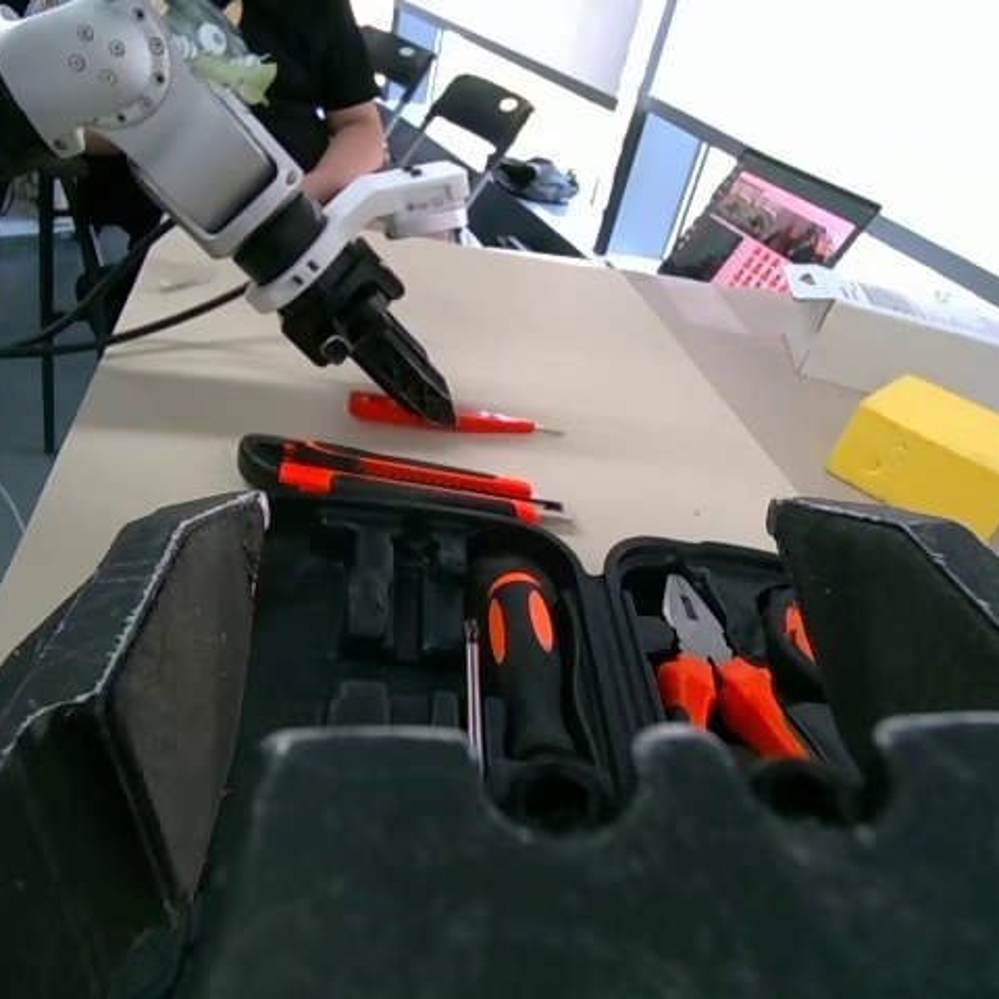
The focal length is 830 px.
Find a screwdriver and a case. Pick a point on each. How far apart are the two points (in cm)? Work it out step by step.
Screwdriver: at (521, 644), depth: about 28.6 cm
Case: at (211, 789), depth: about 7.5 cm
Offset in the image plane: about 4.9 cm
Depth offset = 28.6 - 7.5 = 21.1 cm
Distance = sqrt(offset in the image plane^2 + depth offset^2) = sqrt(4.9^2 + 21.1^2) = 21.7 cm
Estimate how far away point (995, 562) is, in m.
0.070
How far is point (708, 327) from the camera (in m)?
0.693
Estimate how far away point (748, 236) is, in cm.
112.1
